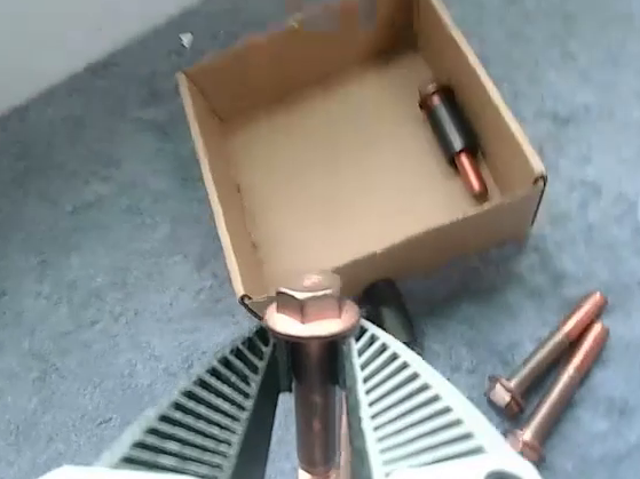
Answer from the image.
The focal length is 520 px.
distance from pixel (599, 112) to the copper bolt located at (316, 376) is roughly 25.7 centimetres
The depth of the cardboard box located at (213, 136) is 31.9 centimetres.
In this image, the depth of the copper bolt located at (316, 376) is roughly 11.6 centimetres.
Of pixel (632, 170) and pixel (192, 53), the one in front from the camera's view is pixel (632, 170).
Measured point to point, pixel (632, 170) and pixel (192, 53) are 30.0 centimetres apart.
